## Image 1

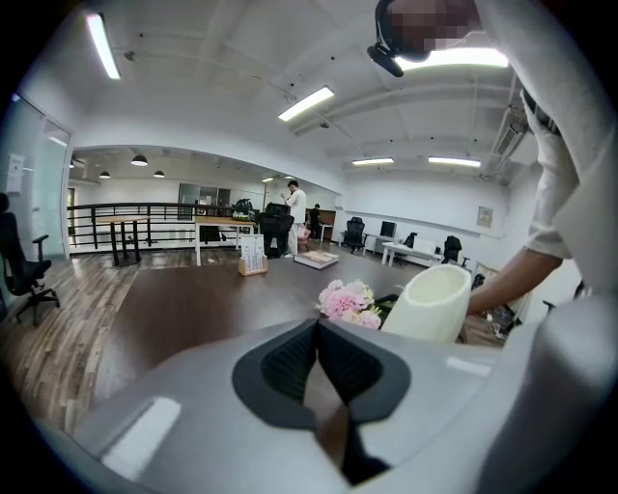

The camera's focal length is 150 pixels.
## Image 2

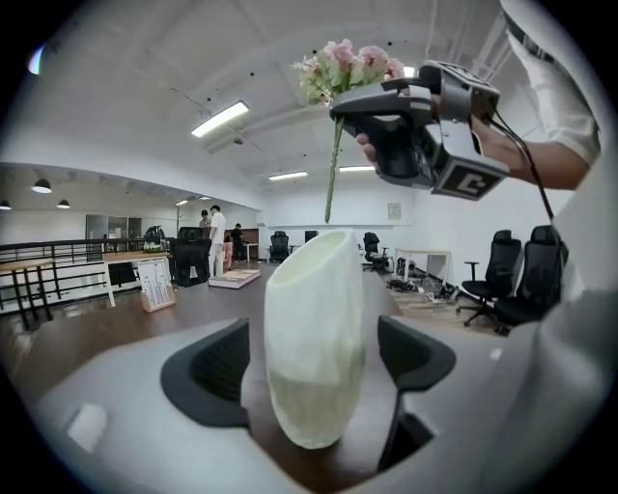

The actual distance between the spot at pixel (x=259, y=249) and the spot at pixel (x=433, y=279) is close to 589 centimetres.
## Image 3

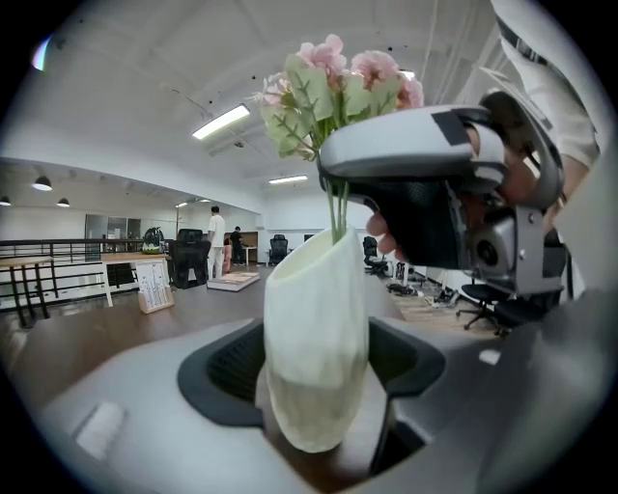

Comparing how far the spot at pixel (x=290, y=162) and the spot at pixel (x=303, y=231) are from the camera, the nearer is the spot at pixel (x=290, y=162).
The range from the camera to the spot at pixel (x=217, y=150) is 300 centimetres.
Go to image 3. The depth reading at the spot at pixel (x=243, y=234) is 573 centimetres.
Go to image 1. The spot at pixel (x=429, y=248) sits 174 centimetres from the camera.
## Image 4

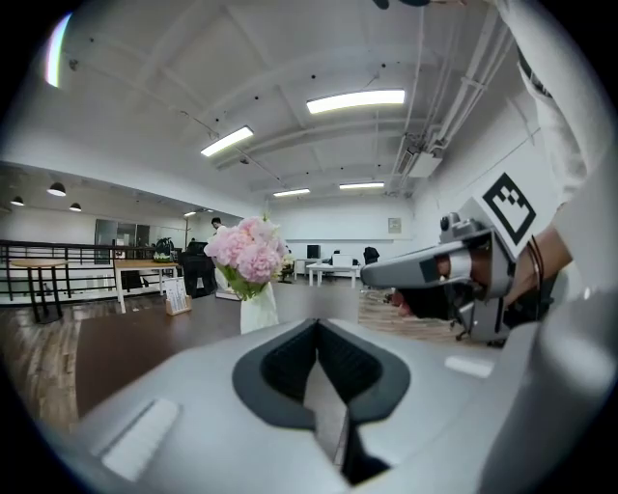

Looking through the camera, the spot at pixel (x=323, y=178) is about 408 centimetres away.
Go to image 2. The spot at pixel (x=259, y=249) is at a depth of 578 centimetres.
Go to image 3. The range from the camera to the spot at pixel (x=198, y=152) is 276 centimetres.
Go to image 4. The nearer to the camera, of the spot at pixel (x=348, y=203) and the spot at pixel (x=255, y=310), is the spot at pixel (x=255, y=310).
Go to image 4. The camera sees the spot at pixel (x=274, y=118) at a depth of 226 centimetres.
